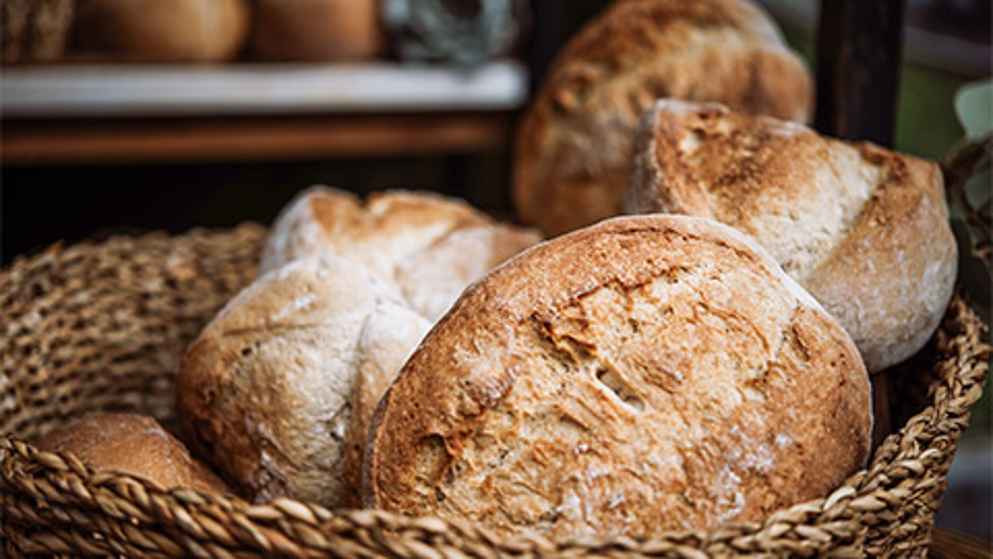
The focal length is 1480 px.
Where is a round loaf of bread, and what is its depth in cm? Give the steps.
Pixel: (625, 390)
Opposite edges: (373, 423), (857, 357)
Apparent size = √((857 − 373)² + (423 − 357)²) = 488 px
Physical size ≈ 22.0 cm
Depth = focal length × physical size ÷ apparent size = 1480 × 22.0 ÷ 488 = 66.7 cm
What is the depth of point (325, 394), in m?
0.781
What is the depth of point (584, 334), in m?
0.675
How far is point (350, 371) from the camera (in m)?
0.789
